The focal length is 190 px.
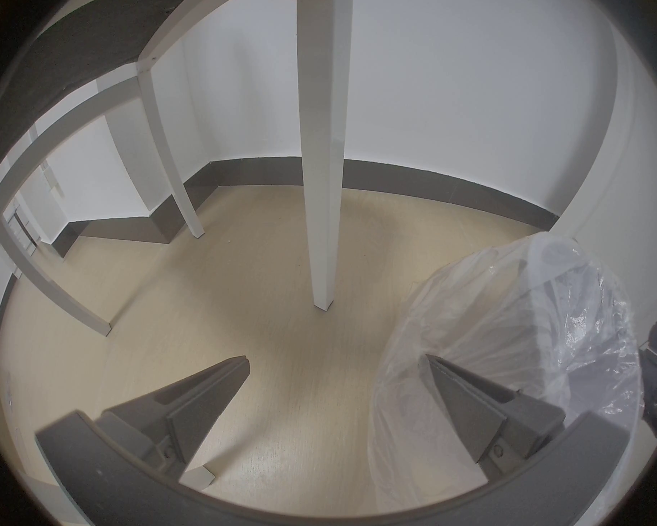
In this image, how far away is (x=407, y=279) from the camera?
35.3cm

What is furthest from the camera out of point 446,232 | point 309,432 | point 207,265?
point 446,232

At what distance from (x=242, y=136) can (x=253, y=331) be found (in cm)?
52.6

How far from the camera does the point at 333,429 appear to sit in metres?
0.195

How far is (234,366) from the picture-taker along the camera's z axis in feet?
0.257

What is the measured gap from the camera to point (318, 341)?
0.275 metres

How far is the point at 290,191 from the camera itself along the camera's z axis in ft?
1.781

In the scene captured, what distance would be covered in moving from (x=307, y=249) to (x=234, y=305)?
0.184m

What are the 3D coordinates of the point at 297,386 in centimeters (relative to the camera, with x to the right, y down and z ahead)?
(-4.5, 17.6, 23.2)

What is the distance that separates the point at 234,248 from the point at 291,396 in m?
0.321

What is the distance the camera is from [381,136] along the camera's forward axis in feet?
1.413

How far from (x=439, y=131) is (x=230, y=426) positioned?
757mm

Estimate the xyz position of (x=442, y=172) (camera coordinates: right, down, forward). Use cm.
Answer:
(34.5, -27.7, 47.6)

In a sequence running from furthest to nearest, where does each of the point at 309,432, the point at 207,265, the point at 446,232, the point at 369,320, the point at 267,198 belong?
1. the point at 267,198
2. the point at 446,232
3. the point at 207,265
4. the point at 369,320
5. the point at 309,432

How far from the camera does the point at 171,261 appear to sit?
1.191 ft

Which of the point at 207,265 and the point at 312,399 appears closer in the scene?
the point at 312,399

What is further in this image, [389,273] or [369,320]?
[389,273]

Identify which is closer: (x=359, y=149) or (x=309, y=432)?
(x=309, y=432)

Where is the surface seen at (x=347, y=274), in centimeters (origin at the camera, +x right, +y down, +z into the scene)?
(3.6, 2.2, 35.7)

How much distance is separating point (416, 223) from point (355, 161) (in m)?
0.243

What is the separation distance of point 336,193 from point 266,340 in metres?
0.241

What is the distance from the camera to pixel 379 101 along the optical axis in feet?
1.182

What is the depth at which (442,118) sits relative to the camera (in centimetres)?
35.9
